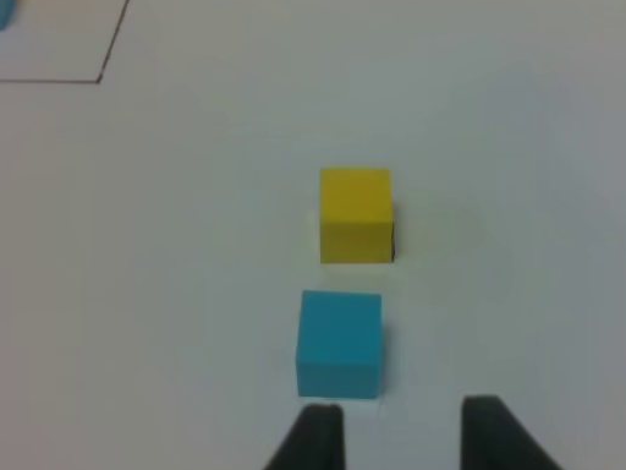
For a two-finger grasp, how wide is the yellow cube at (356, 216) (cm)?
4.1cm

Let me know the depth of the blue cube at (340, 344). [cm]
36.0cm

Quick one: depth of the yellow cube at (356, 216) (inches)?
16.0in

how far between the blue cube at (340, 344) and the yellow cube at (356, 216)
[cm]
8.0cm

